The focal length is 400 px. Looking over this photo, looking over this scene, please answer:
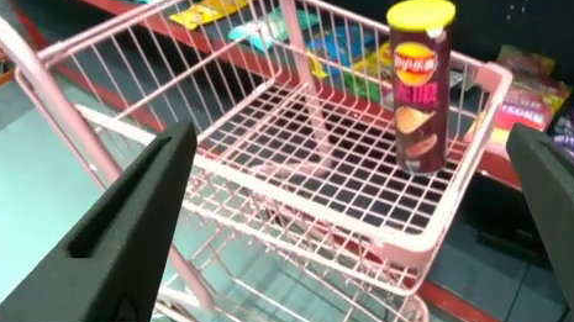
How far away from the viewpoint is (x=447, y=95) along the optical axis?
0.447 meters

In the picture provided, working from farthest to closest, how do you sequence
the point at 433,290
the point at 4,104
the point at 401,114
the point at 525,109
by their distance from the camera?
1. the point at 4,104
2. the point at 433,290
3. the point at 525,109
4. the point at 401,114

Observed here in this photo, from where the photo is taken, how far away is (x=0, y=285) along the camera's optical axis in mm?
1167

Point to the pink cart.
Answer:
[337, 215]

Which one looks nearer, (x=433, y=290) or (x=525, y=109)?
(x=525, y=109)

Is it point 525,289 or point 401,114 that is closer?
point 401,114

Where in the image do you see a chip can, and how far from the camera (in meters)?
[420, 85], 0.433 meters

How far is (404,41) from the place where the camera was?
0.410 m

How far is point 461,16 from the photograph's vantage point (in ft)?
2.785

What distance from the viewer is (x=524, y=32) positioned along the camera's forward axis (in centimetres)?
78.6

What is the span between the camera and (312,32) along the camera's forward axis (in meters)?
0.934

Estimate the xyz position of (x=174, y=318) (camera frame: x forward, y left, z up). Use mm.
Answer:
(966, 256, -369)

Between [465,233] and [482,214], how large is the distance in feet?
0.214

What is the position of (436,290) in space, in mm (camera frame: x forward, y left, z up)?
(927, -359, -311)

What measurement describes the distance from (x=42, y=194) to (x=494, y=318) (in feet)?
4.520

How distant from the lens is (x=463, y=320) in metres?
0.913

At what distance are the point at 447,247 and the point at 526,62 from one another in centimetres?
47.3

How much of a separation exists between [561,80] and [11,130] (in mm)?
1792

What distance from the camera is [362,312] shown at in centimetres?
93.0
